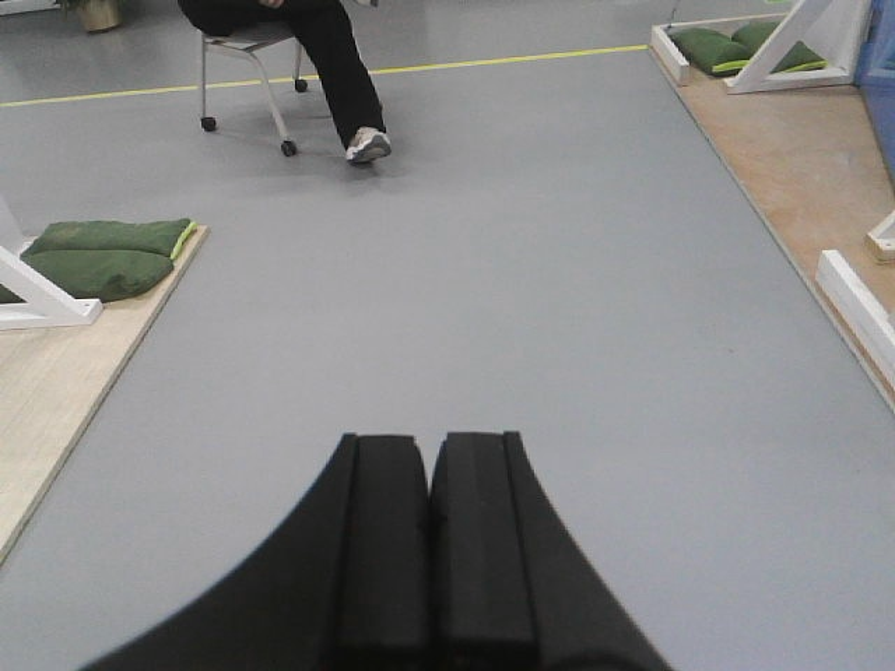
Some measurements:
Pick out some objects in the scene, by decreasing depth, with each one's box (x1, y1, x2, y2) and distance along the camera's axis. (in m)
green sandbag: [731, 21, 828, 73]; 2.720 m
green sandbag: [668, 28, 751, 77]; 2.614 m
white wooden bracket: [650, 13, 786, 87]; 2.580 m
white wooden bracket: [726, 0, 871, 94]; 2.449 m
wooden board: [675, 71, 895, 408]; 1.992 m
green sandbag: [22, 218, 196, 259]; 1.965 m
green sandbag: [0, 250, 173, 303]; 1.790 m
white wooden bracket: [0, 196, 102, 331]; 1.699 m
wooden board: [0, 226, 208, 563]; 1.565 m
white wooden bracket: [815, 250, 895, 387]; 1.332 m

